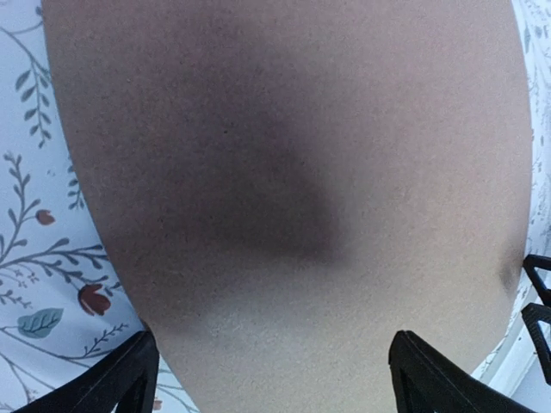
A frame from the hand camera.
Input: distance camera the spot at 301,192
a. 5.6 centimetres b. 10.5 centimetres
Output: b.
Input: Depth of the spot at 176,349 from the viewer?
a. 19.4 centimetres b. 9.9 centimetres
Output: b.
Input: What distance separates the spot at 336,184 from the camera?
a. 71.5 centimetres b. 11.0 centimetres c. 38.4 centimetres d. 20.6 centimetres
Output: b.
